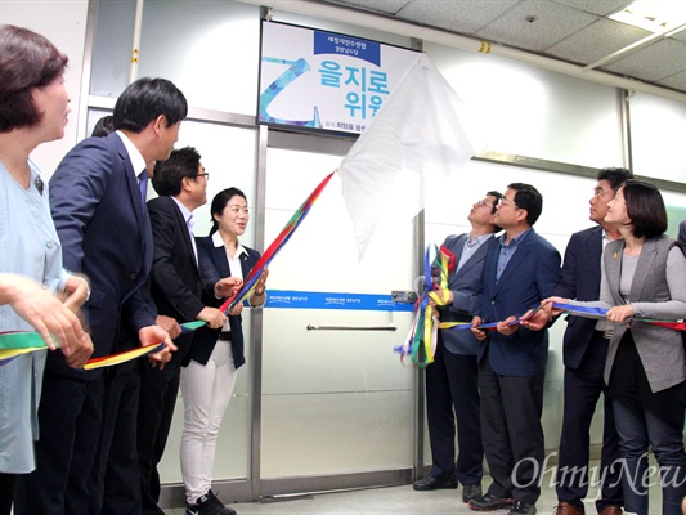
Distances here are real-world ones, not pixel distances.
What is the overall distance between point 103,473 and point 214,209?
1.71 m

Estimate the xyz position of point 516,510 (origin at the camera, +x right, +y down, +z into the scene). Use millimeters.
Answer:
(903, 1314, 3001)

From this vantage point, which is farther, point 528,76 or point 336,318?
point 528,76

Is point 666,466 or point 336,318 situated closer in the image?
point 666,466

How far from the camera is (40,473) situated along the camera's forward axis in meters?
1.44

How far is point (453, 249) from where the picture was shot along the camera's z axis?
3.81m

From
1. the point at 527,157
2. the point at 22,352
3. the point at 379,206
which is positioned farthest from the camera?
the point at 527,157

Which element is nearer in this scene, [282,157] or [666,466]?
[666,466]

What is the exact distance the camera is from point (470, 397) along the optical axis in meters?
3.50

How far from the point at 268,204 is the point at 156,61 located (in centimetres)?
108

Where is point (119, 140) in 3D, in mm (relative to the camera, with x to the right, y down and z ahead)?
(-706, -367, 1822)

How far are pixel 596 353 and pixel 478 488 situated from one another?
104cm

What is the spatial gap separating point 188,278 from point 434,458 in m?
2.01

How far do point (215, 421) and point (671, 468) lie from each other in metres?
2.10

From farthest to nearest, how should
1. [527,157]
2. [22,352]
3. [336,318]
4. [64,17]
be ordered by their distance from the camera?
[527,157] → [336,318] → [64,17] → [22,352]

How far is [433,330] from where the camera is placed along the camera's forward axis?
3.55 m

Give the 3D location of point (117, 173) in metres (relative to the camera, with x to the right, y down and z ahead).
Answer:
(-0.67, -0.25, 1.71)

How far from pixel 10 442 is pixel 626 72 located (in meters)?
5.13

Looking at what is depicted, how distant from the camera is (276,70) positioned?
366 centimetres

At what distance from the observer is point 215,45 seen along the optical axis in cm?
360

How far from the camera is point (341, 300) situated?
3.78 meters

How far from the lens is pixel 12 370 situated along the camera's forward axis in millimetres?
1184

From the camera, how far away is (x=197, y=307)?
250 cm
